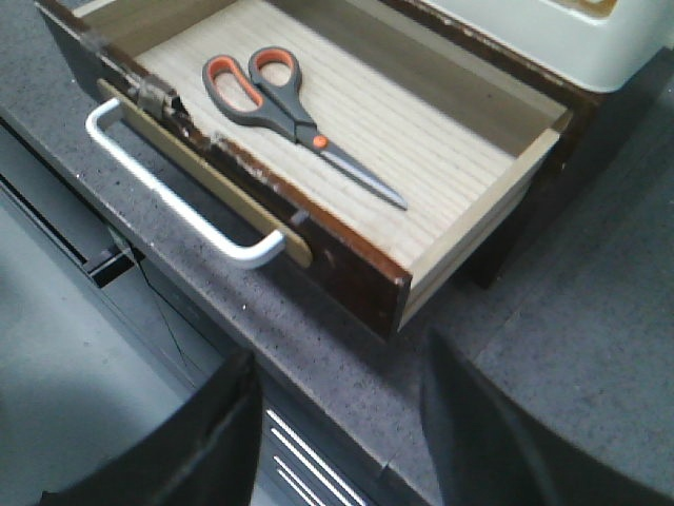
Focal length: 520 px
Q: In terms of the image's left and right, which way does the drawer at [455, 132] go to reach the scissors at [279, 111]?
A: Left.
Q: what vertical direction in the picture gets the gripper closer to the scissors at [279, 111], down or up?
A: Up.
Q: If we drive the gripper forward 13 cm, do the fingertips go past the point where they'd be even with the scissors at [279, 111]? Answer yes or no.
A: No.
